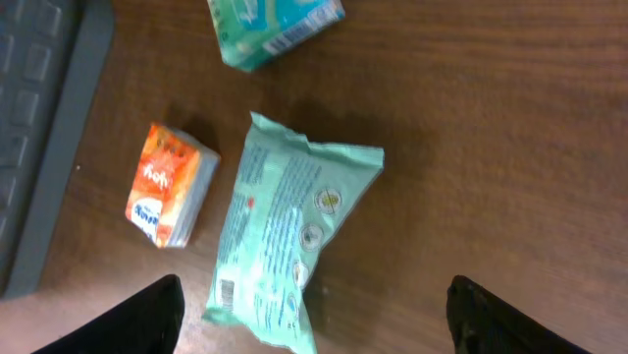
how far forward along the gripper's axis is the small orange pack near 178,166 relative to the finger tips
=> 12.4 cm
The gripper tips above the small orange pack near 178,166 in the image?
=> no
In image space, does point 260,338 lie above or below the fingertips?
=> below
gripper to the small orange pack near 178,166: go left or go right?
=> left
